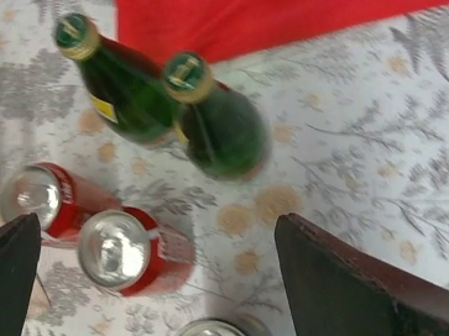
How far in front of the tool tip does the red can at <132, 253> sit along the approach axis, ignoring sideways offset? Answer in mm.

79 mm more.

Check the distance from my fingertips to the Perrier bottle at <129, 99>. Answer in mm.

Approximately 227 mm.

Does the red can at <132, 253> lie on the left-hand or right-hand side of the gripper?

The red can at <132, 253>? left.

